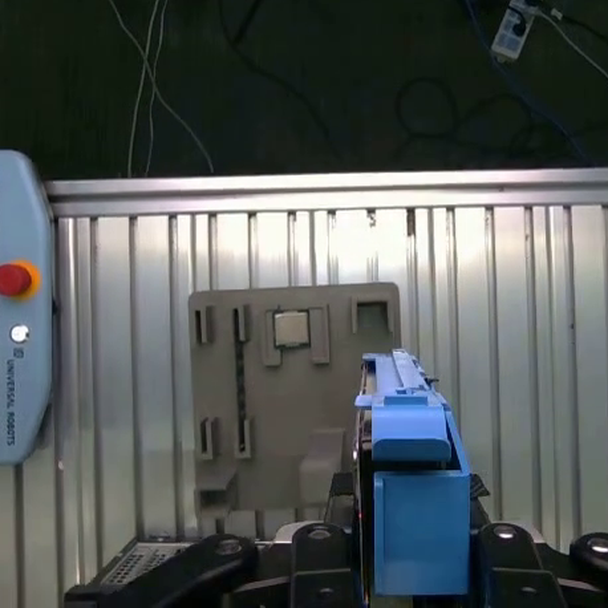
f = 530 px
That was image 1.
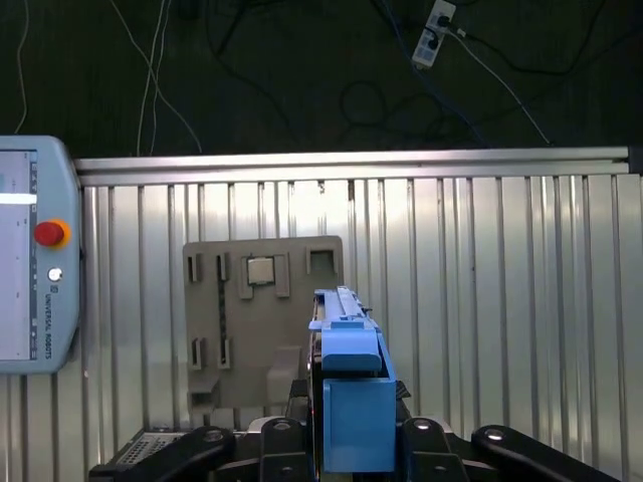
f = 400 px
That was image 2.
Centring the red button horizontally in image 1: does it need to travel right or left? right
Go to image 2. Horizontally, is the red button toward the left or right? left
